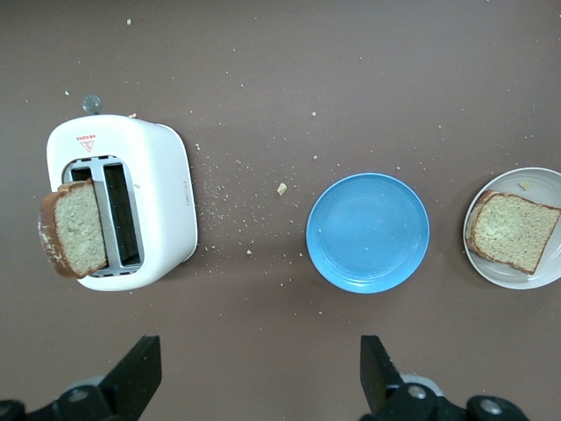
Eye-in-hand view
How far sideways must you move the gripper to be aligned with the slice at pixel 71,234 (centimetres)? Return JSON. Positive means left.
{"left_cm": 22.3}
hey which is nearer the gripper tips, the blue plate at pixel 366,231 or the toaster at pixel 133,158? Return JSON.
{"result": "toaster"}
If the end effector travels 40 centimeters straight along where it's pointed, does it stop short of the slice at pixel 71,234? Return JSON.
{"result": false}
